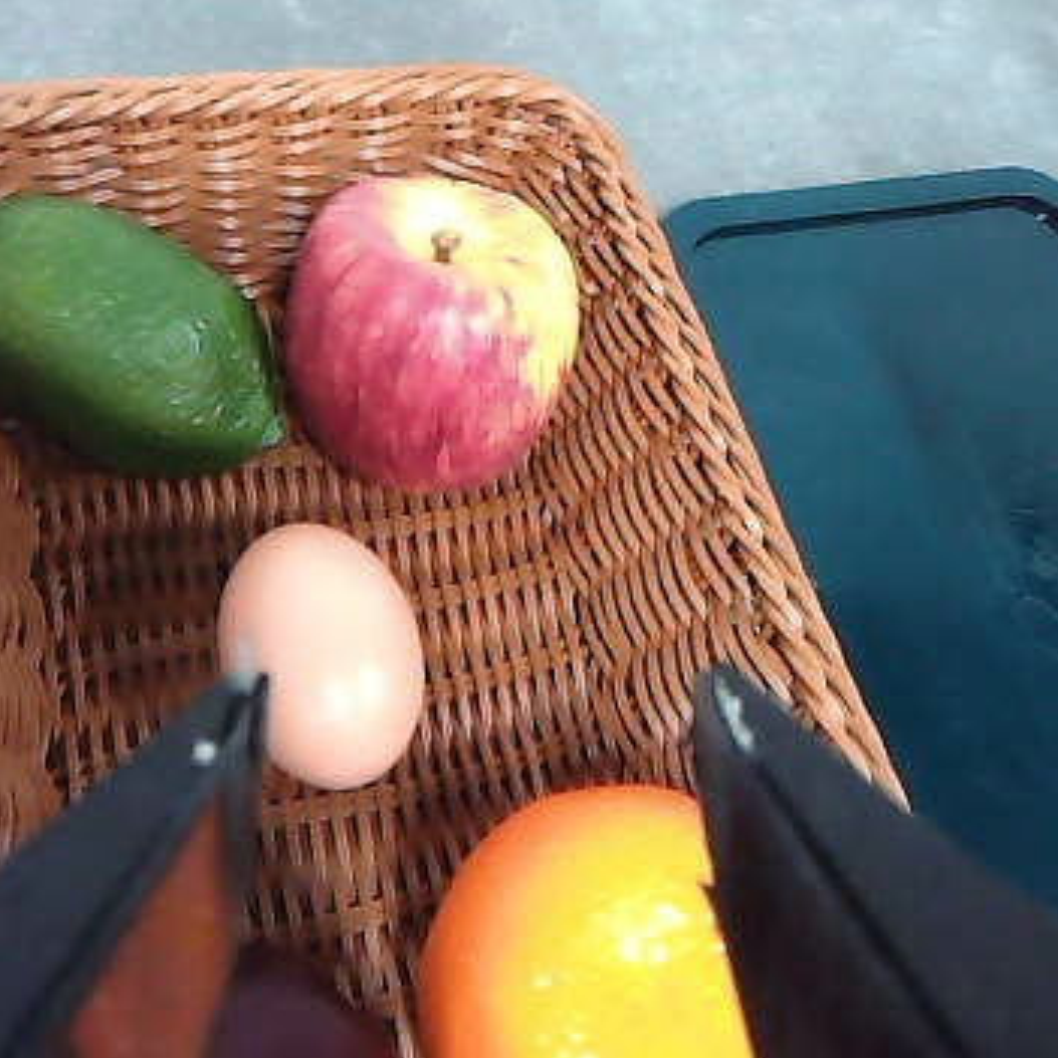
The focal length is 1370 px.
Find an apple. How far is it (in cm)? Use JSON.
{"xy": [435, 327], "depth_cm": 30.0}
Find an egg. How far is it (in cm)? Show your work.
Position in the image: (321, 655)
Edges: (263, 538), (388, 766)
Size in pixels = √((388 − 263)² + (766 − 538)²) = 260 px
Actual size ≈ 5.6 cm
Depth = focal length × actual size / size in pixels = 1370 × 5.6 / 260 = 29.5 cm
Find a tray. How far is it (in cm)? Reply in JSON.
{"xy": [999, 562], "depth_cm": 39.3}
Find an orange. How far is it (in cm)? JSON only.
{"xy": [583, 960], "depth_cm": 24.7}
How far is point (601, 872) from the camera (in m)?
0.257
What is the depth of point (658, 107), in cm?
46.7
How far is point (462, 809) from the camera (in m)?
0.316
